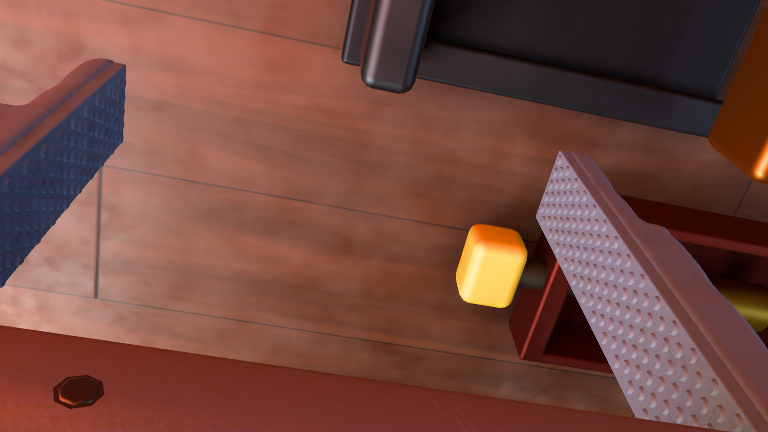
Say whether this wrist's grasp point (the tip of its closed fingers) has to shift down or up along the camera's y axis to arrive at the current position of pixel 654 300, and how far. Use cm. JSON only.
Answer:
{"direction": "down", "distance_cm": 3.9}

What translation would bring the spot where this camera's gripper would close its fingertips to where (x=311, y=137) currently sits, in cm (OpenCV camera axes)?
(-3.7, -3.1, 25.2)

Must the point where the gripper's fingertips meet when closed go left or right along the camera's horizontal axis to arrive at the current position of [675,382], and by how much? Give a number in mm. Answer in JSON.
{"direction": "right", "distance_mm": 67}

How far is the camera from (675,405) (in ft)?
0.42

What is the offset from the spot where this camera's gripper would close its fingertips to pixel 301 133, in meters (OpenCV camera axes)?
(-0.043, -0.034, 0.250)

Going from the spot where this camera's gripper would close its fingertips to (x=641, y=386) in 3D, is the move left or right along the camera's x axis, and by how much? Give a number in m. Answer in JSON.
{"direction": "right", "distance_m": 0.065}

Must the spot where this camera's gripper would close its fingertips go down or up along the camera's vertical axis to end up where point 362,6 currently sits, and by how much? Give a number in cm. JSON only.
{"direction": "up", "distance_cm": 10.2}

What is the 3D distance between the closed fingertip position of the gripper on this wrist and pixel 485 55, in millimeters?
230

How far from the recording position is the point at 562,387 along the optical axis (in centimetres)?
56.7

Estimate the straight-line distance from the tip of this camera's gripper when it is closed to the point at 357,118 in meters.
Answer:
0.25

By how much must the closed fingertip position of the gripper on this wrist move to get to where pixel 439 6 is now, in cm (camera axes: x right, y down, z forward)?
(4.5, -10.2, 19.8)

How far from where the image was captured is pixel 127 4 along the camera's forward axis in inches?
16.37

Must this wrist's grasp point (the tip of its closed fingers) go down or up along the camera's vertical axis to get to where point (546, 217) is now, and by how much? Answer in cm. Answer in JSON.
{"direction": "down", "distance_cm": 2.2}

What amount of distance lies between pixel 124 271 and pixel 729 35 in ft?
1.43

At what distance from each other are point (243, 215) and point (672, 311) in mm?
383

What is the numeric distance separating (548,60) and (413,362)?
0.26m

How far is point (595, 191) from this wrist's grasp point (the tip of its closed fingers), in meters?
0.07

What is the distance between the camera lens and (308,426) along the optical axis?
72mm

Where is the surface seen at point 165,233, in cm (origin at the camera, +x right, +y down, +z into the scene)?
(-15.5, 1.2, 48.8)

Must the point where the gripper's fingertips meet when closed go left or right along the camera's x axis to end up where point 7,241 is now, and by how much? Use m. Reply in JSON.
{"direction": "left", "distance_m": 0.061}
